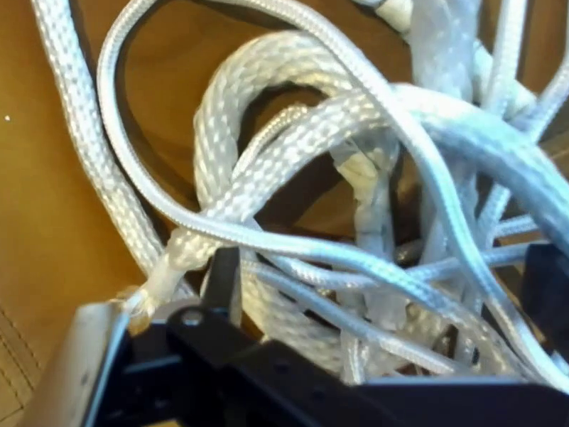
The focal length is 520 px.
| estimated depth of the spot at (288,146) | 0.16 meters. |
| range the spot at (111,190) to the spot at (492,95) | 0.15 meters. |
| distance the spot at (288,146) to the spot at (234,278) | 0.04 meters. |
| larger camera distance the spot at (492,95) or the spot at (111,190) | The spot at (111,190). |
